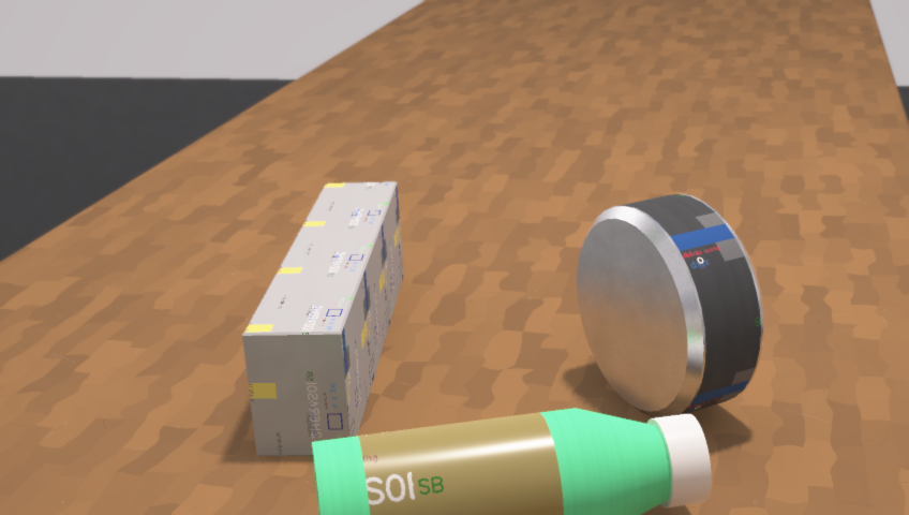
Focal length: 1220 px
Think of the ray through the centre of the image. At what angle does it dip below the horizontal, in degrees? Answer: 21 degrees
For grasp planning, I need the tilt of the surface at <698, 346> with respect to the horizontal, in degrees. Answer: 87 degrees
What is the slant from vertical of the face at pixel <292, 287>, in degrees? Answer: 90 degrees
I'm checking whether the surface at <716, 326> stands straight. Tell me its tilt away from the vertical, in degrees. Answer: 10 degrees
